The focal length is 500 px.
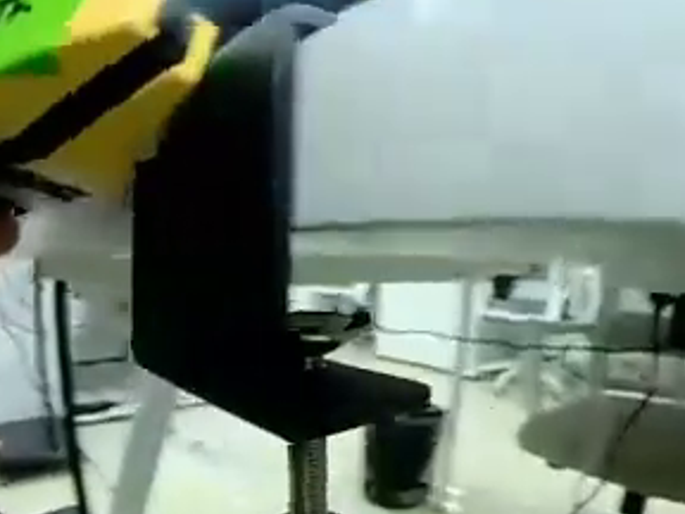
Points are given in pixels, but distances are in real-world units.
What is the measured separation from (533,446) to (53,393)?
1745 mm

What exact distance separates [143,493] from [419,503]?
3.272ft

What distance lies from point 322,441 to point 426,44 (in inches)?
2.91

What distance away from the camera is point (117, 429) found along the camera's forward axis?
1874 millimetres

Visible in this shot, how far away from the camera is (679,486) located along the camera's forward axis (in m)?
0.619

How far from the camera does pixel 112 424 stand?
193.7cm

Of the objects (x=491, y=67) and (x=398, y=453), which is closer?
(x=491, y=67)

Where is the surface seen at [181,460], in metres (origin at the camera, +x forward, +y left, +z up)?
(1.603, 0.569, -0.707)

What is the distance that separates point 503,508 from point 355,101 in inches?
62.42

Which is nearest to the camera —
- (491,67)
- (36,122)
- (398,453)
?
(491,67)

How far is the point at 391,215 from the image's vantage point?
0.159ft

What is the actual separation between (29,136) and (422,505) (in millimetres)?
1550

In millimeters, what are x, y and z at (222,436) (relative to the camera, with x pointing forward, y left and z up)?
(1880, 482, -712)

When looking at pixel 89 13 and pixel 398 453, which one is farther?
pixel 398 453

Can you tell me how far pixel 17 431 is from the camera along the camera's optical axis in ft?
5.007

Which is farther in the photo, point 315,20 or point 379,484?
point 379,484

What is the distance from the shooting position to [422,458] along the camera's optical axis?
4.448ft

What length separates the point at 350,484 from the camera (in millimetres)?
1520

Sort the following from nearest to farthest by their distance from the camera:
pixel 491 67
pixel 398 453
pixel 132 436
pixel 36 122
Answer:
pixel 491 67 → pixel 36 122 → pixel 132 436 → pixel 398 453

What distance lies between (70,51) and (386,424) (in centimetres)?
140.9

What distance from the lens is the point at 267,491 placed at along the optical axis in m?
1.420

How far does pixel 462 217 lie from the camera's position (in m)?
0.043

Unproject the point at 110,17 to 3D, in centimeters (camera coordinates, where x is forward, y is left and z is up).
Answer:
(4.6, 2.4, 2.7)
